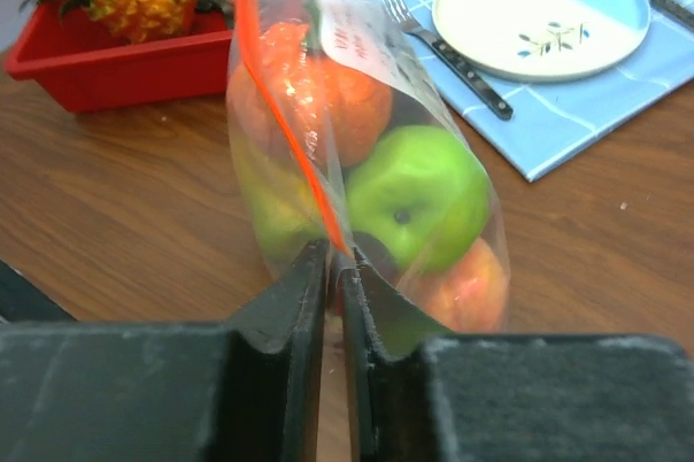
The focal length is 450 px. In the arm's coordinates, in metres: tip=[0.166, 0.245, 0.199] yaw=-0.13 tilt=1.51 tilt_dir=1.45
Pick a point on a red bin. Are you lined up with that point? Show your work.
Red bin: pixel (131, 72)
Spot straight below the gripper: (379, 386)
Gap right in the image: about -0.218 m
Gap up in the image: about 0.281 m
Image right, in the arm's axes = (cos(yaw), sin(yaw)) = (cos(-0.13), sin(-0.13)) = (0.992, -0.130)
Image up, in the arm's axes = (-sin(yaw), cos(yaw)) = (0.130, 0.992)
Move = gap right * image right + gap up * image up = -0.218 * (0.992, -0.130) + 0.281 * (0.130, 0.992) = (-0.180, 0.307) m
Goal = tip + move = (0.166, 0.245) + (-0.180, 0.307) = (-0.014, 0.552) m
Length of the move = sqrt((-0.180)^2 + 0.307^2) = 0.356 m
Lined up (within 0.02 m)? 0.356 >= 0.02, so no
